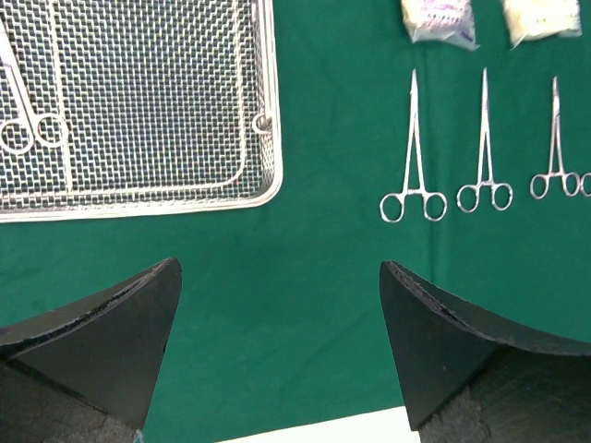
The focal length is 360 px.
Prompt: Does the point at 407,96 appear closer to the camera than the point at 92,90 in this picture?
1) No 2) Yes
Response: 1

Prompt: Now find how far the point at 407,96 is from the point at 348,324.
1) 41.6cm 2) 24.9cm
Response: 2

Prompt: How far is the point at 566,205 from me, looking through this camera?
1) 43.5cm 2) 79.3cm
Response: 1

